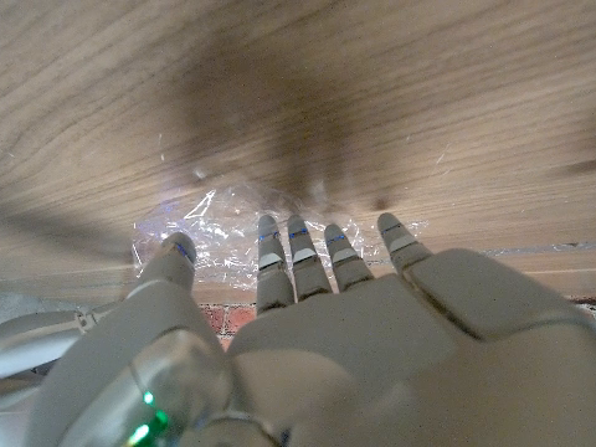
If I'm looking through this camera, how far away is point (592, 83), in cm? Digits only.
11.8
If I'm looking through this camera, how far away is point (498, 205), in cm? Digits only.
20.7
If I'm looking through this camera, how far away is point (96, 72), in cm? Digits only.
10.5
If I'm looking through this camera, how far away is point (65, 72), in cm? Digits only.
10.5
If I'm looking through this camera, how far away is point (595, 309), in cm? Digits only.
47.3
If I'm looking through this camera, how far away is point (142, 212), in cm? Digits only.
21.8
